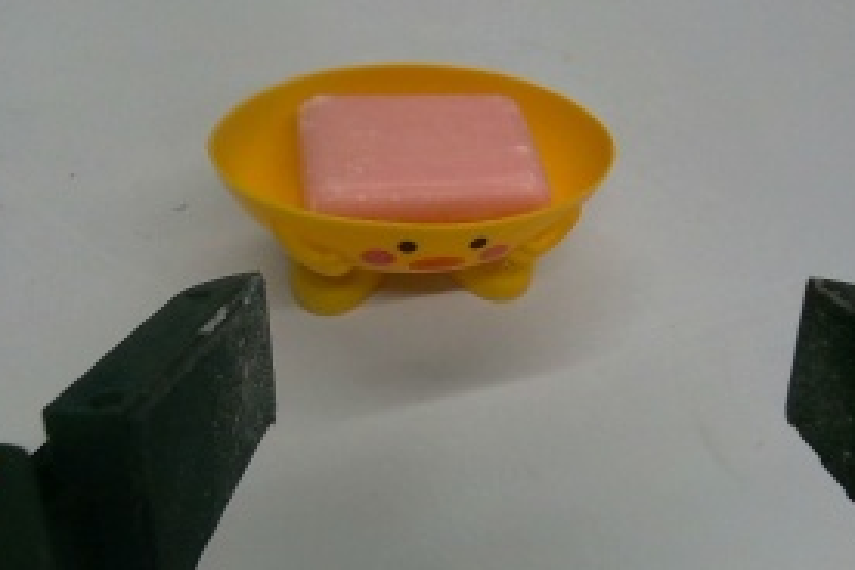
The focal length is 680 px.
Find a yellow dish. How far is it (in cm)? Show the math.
Position in the image: (342, 249)
Opposite edges: (237, 197), (608, 170)
Apparent span = √((608 − 237)² + (197 − 170)²) = 372 px
True span ≈ 11.6 cm
Distance = focal length × true span ÷ apparent span = 680 × 11.6 ÷ 372 = 21.2 cm
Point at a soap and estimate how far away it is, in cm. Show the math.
Position in the image: (413, 156)
Opposite edges: (302, 157), (537, 157)
Apparent span = 537 − 302 = 235 px
True span ≈ 7.3 cm
Distance = focal length × true span ÷ apparent span = 680 × 7.3 ÷ 235 = 21.1 cm
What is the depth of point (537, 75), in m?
0.338
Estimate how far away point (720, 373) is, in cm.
24.2
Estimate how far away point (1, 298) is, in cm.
21.8
